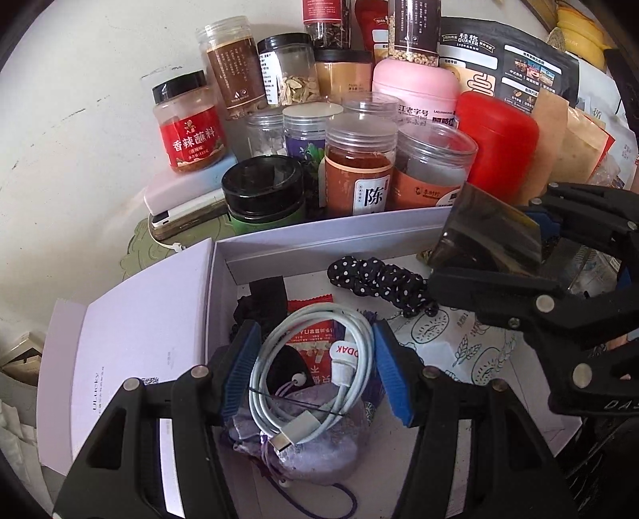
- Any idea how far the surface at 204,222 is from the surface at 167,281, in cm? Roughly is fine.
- 13 cm
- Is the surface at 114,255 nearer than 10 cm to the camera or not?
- Nope
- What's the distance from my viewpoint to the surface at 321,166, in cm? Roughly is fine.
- 21 cm
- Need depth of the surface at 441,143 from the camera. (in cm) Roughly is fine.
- 18 cm
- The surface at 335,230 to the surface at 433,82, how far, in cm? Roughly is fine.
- 20 cm
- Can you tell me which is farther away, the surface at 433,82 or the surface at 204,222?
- The surface at 204,222
